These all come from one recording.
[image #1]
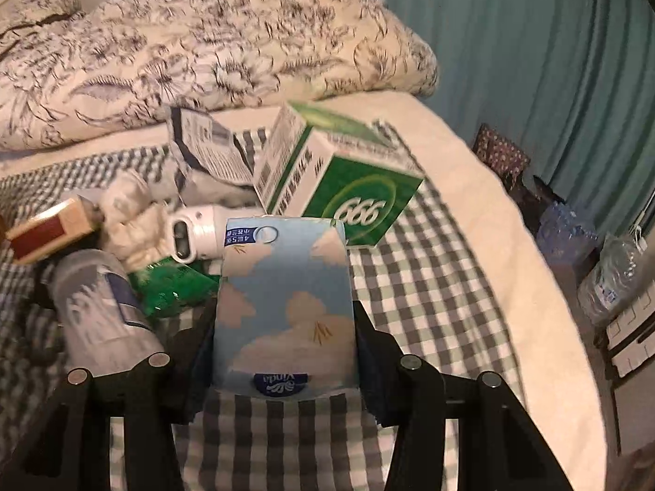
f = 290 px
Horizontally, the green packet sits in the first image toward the left.
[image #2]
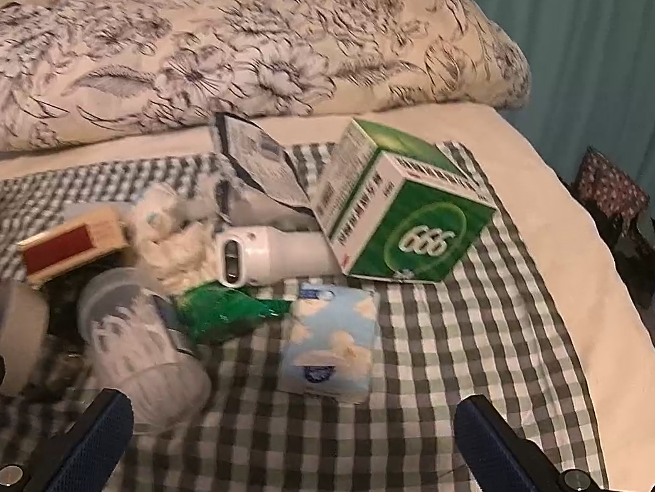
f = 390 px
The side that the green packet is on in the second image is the left.
